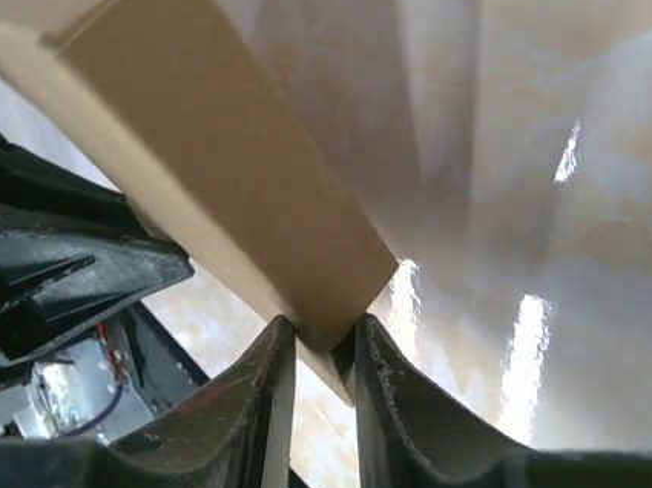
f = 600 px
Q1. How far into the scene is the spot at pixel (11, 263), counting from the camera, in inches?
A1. 8.7 in

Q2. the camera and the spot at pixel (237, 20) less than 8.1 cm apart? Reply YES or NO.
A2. NO

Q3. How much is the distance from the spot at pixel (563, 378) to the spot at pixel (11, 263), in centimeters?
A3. 19.0 cm

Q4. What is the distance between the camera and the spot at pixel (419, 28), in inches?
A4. 5.1 in

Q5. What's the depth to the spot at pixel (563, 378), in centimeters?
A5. 13.3 cm

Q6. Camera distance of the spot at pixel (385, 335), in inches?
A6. 5.0 in

